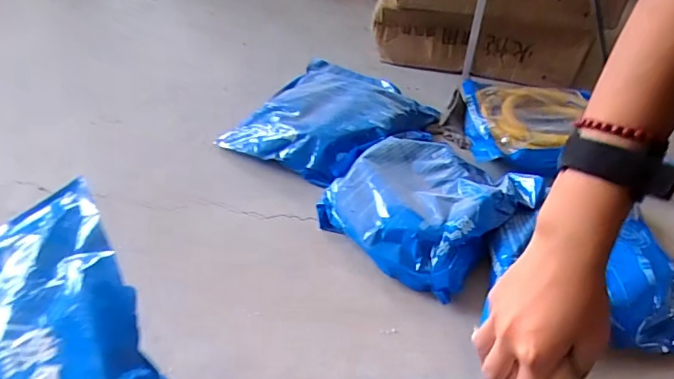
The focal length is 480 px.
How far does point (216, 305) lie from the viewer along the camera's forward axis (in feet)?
1.845

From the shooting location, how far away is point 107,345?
0.253 metres

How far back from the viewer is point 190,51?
1.203 m

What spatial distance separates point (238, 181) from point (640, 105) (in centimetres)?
54.2

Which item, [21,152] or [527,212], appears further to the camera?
[21,152]

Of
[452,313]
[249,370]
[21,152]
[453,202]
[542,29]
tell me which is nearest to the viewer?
[249,370]

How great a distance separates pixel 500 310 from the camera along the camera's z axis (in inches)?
13.70

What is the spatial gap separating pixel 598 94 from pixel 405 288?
0.340 metres

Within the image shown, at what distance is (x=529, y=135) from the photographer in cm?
73.8

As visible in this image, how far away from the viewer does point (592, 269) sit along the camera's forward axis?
0.309 metres

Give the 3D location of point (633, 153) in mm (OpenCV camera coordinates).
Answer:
(180, -22, 292)

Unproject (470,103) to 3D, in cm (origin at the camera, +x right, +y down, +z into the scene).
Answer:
(23.6, -15.2, 84.8)

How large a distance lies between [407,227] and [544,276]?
0.273 m

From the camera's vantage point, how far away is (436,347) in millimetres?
539

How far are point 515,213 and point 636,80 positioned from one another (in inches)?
13.74

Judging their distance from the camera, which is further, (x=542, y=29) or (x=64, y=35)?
(x=64, y=35)

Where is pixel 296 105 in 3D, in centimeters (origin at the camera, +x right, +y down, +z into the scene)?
(-6.9, -14.3, 81.1)

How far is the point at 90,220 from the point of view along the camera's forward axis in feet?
1.048

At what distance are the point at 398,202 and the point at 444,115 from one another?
0.280m

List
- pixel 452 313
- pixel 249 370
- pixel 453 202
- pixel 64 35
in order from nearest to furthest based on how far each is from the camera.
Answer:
pixel 249 370 → pixel 452 313 → pixel 453 202 → pixel 64 35

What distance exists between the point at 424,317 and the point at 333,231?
0.550 feet

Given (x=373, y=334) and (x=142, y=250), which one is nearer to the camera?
(x=373, y=334)

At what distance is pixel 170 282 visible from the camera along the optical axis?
0.576 meters
